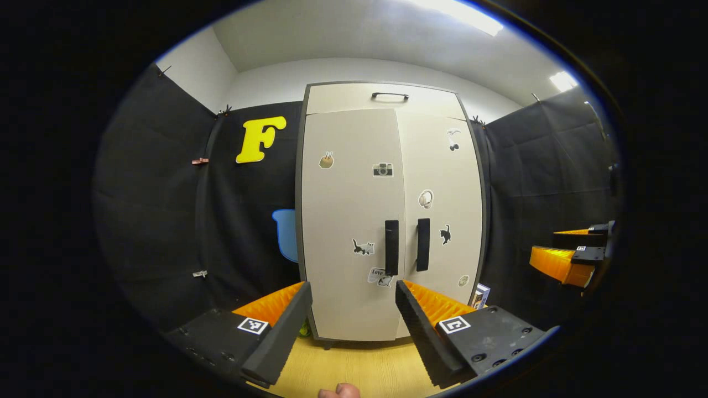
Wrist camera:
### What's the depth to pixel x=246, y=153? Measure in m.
0.855 m

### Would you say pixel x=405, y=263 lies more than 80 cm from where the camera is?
nope

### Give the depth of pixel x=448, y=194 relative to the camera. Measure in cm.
43.5 cm

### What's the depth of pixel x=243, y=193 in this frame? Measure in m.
0.838 m

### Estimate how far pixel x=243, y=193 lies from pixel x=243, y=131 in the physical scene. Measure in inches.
17.9 in

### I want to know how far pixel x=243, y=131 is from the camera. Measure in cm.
86.4 cm

